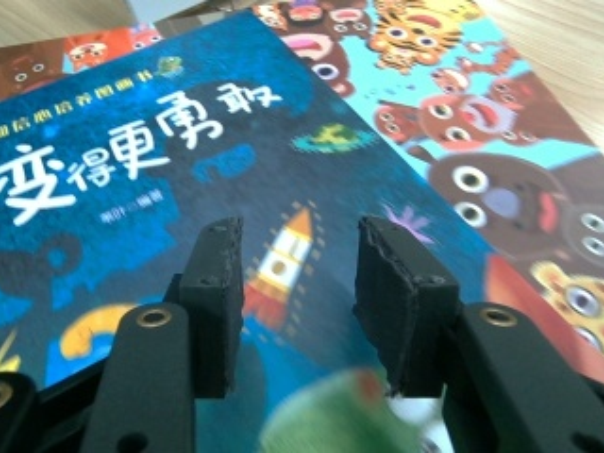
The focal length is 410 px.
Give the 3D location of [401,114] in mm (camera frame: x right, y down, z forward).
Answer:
(41, -48, 177)

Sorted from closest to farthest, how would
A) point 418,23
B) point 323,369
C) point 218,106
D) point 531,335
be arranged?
point 531,335
point 323,369
point 218,106
point 418,23

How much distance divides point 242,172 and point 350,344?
7.1cm

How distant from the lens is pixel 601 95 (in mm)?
213

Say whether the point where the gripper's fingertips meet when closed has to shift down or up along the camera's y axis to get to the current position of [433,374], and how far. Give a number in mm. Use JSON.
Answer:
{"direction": "down", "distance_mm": 21}

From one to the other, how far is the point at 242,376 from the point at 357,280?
4.1 cm

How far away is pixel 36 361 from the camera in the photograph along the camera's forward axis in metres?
0.111

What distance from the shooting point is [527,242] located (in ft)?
0.472

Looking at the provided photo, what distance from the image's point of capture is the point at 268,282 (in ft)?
0.411

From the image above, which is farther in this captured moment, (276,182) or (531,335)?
(276,182)

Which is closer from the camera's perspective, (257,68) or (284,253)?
(284,253)

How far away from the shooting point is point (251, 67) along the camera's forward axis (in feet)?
0.599

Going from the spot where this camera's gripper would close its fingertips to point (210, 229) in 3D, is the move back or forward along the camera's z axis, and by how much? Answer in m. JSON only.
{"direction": "back", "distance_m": 0.022}

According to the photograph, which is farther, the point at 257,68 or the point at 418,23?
the point at 418,23

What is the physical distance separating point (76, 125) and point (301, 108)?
3.69 inches

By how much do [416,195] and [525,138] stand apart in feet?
0.199

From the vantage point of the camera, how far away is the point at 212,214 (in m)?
0.139

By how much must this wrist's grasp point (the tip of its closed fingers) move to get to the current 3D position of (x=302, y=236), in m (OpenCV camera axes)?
(0.001, -0.003, 0.021)

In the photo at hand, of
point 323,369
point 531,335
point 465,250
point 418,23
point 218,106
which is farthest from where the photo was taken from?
point 418,23

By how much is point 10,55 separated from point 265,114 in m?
0.151

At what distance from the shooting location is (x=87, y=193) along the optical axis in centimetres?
14.4

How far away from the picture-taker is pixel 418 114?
17.7 centimetres

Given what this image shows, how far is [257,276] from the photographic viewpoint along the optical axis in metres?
0.126

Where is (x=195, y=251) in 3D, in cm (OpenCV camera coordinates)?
(-2.1, 0.5, 8.1)

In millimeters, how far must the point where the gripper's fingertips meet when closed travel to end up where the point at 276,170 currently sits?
46

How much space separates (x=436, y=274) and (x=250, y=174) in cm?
8.9

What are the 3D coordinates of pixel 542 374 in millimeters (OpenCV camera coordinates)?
(32, 20, 58)
